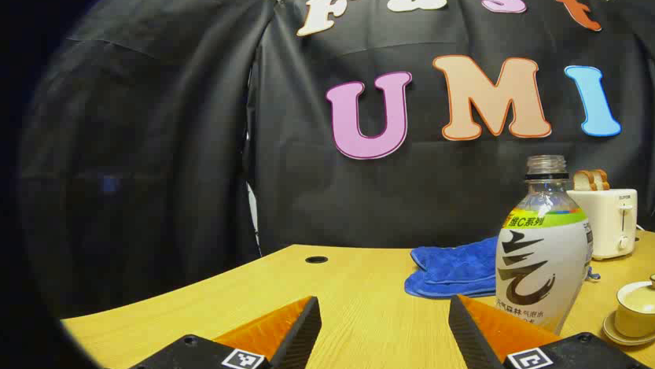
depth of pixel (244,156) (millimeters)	829
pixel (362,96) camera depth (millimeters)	782
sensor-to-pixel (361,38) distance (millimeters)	796
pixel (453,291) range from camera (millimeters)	300
